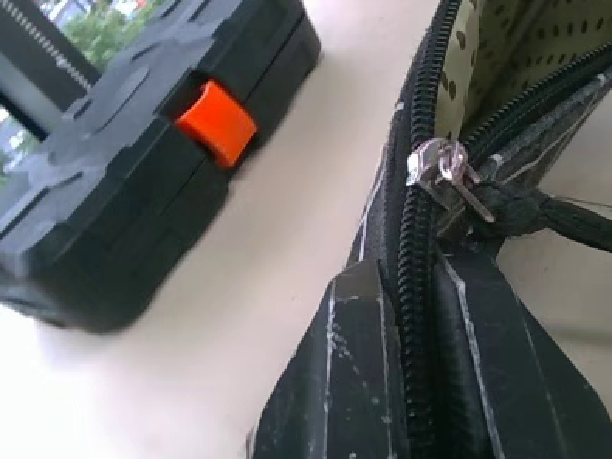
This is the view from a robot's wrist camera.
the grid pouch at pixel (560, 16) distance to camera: 13.8 cm
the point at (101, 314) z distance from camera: 28.8 cm
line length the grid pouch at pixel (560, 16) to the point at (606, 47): 2.3 cm
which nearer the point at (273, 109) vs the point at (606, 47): the point at (606, 47)
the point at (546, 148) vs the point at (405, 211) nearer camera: the point at (405, 211)
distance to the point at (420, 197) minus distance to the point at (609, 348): -7.2 cm
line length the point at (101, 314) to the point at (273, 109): 14.6 cm
